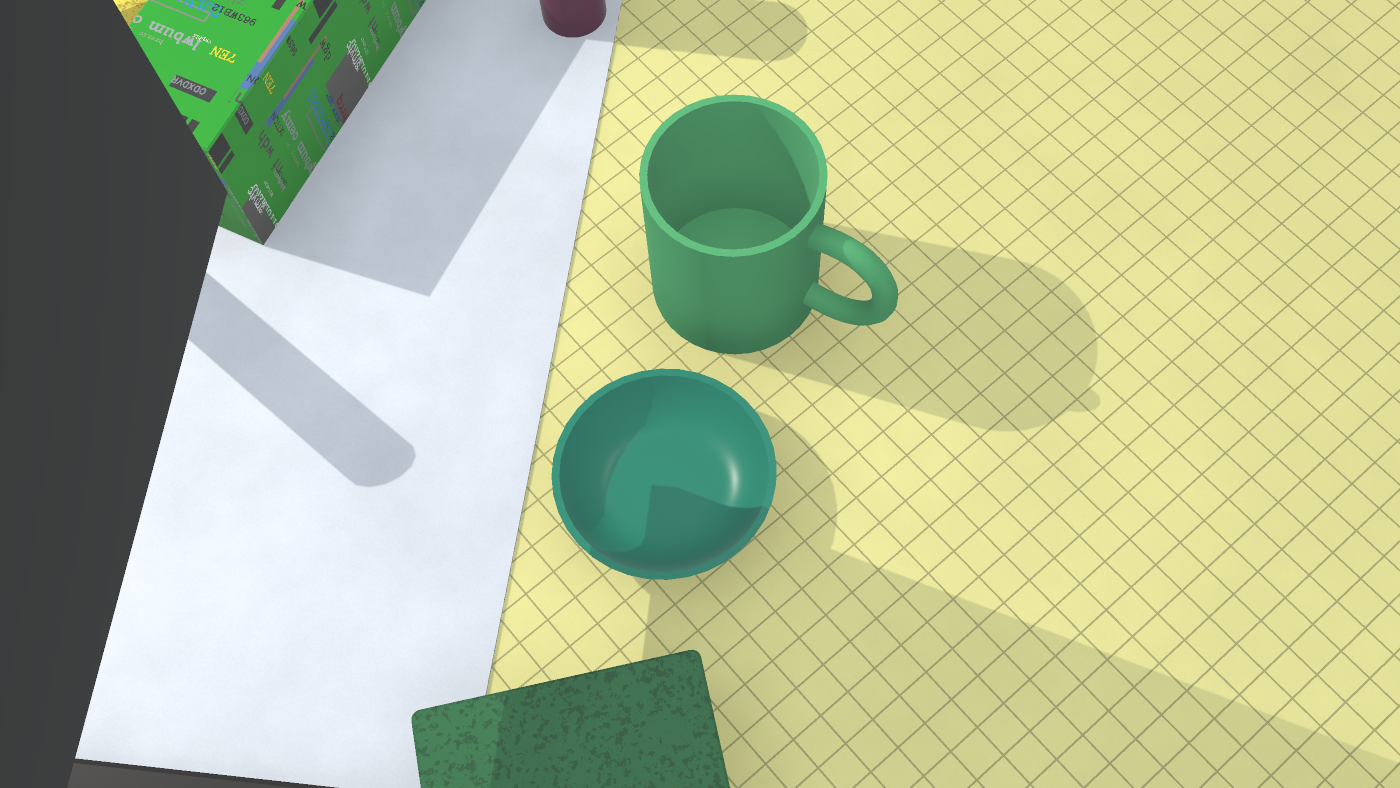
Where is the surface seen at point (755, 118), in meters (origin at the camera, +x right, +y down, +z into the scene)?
(0.021, -0.106, 0.595)

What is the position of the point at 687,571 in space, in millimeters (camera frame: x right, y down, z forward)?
(-5, 66, 579)

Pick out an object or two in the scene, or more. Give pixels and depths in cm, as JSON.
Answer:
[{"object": "mug", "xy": [743, 202], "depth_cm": 65.4}]

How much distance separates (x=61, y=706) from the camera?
43.3 centimetres

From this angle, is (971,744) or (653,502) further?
(653,502)

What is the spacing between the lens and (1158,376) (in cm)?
62.7

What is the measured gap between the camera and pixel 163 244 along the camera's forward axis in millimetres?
472

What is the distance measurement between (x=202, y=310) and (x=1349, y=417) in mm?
471

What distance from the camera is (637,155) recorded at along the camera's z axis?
67.6 cm

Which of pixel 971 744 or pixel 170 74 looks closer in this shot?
pixel 971 744

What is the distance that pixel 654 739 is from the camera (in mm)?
537

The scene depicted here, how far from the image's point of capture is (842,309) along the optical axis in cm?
61.4

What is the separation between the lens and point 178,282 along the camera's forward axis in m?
0.49

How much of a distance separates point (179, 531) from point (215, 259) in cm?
12.2

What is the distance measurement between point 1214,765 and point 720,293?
0.823 ft

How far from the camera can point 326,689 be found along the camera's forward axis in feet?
1.92

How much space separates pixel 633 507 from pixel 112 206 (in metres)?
0.24

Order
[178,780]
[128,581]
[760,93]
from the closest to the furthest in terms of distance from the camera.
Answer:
[178,780] < [128,581] < [760,93]
